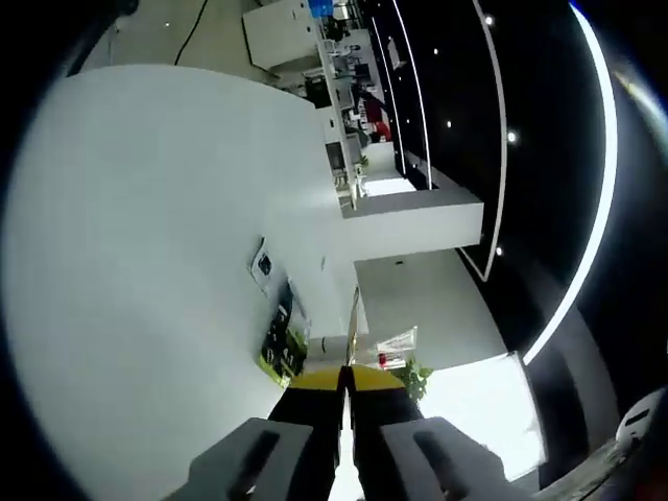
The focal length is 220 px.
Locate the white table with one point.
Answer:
[137, 271]

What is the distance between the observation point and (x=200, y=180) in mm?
155

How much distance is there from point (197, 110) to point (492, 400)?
307.8 cm

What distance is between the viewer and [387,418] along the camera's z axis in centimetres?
6.2

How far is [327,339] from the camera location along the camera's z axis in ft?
1.130

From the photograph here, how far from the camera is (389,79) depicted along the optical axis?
12.507 ft

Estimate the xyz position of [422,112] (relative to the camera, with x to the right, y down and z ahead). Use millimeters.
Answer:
(1671, -3211, 3654)

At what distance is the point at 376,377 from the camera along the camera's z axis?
91mm

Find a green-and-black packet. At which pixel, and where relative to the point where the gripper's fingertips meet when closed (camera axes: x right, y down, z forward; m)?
[280,339], offset (-0.078, 0.046, 0.136)

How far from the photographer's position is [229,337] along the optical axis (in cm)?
17.2

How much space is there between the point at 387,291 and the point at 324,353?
3.076m

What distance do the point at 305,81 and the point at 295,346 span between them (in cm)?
312.6

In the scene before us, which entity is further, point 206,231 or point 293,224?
point 293,224

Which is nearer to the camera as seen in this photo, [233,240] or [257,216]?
[233,240]

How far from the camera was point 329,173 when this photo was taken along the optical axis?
858mm

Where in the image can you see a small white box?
(261, 261)

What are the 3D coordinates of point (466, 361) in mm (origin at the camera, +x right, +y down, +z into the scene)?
(1543, 1236, 2268)

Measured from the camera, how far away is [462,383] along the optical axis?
207.8 cm

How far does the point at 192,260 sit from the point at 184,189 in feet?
0.191

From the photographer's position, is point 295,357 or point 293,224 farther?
point 293,224
